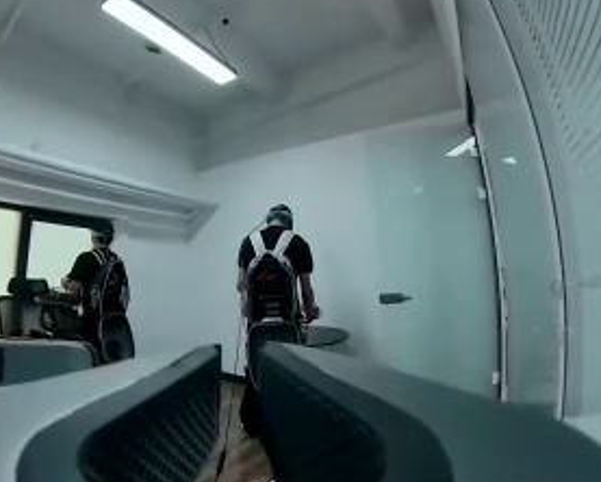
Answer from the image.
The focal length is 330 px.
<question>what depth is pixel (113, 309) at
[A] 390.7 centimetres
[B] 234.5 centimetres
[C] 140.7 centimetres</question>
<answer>[B]</answer>
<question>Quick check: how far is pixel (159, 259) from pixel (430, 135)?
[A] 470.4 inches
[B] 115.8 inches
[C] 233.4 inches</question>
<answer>[B]</answer>
